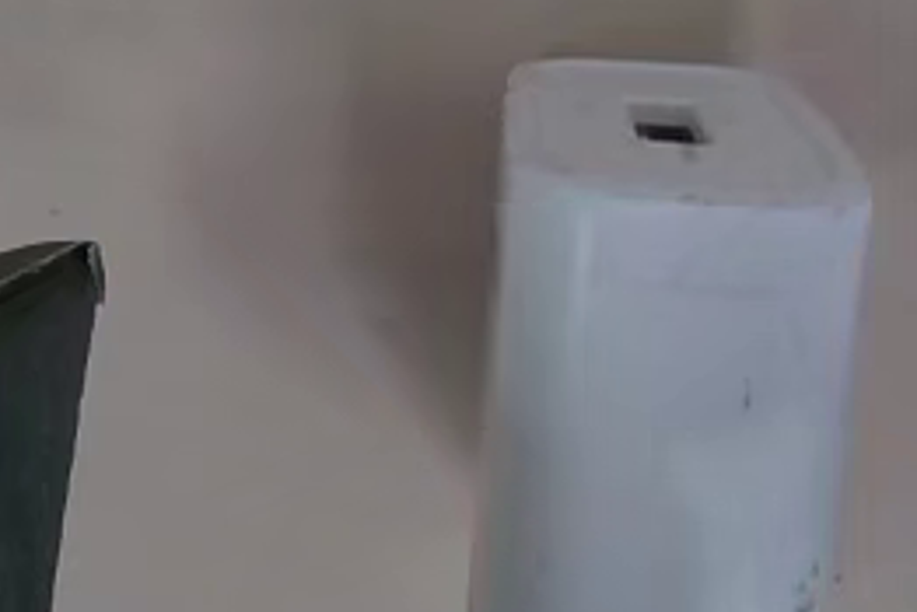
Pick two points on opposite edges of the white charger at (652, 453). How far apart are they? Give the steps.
Actual span ≈ 2.5 cm
Endpoints: (483, 441), (846, 467)
Apparent span = sqrt((846 - 483)^2 + (467 - 441)^2) = 364 px
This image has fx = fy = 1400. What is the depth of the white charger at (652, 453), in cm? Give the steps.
Depth = focal length * actual span / apparent span = 1400 * 2.5 / 364 = 9.6 cm
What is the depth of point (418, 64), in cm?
11.9
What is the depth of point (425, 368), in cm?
12.6
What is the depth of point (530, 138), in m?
0.10
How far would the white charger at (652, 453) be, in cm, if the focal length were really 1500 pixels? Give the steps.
Depth = focal length * actual span / apparent span = 1500 * 2.5 / 364 = 10.3 cm
